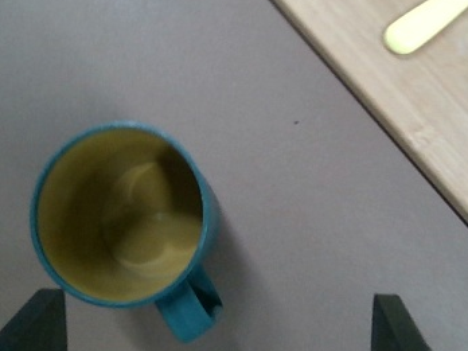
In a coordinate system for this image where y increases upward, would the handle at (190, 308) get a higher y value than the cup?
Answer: No
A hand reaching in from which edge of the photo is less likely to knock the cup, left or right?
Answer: Right
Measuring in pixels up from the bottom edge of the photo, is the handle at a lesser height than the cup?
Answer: Yes
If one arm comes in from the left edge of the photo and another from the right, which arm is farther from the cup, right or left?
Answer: Right
